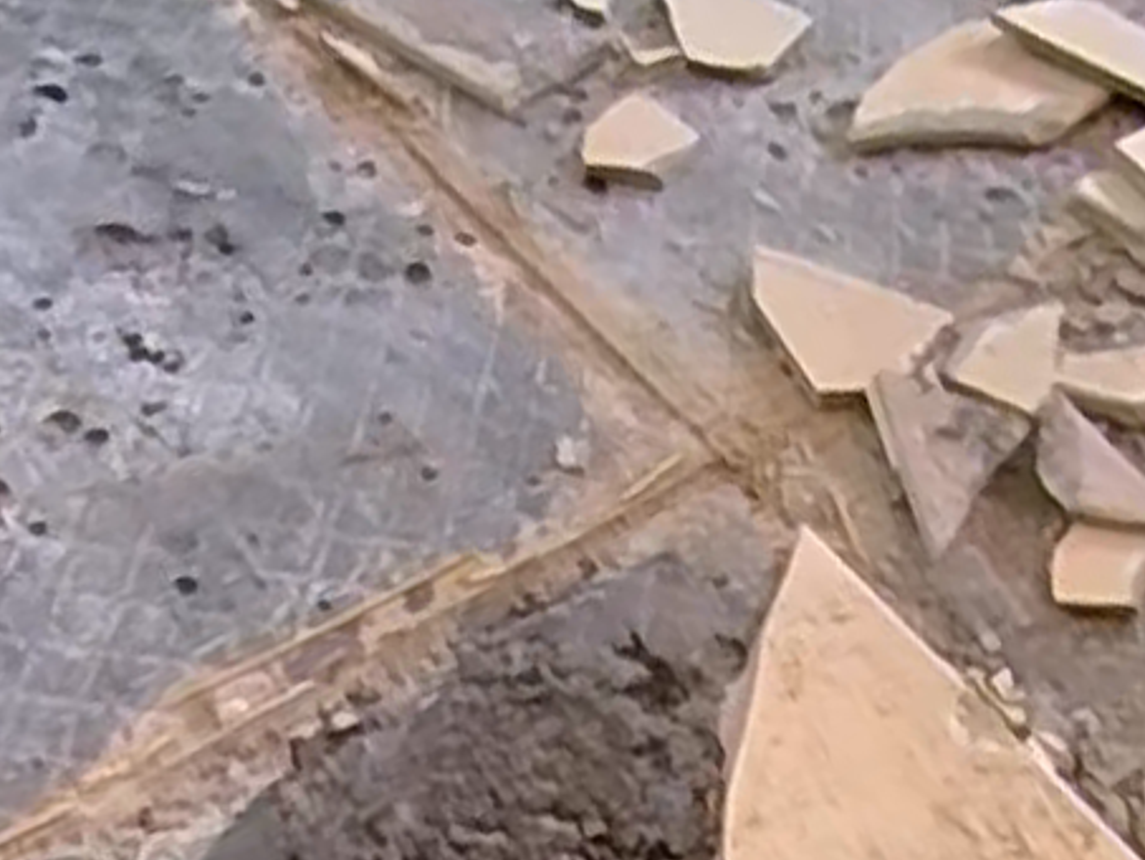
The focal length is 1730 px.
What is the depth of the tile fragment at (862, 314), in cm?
75.7
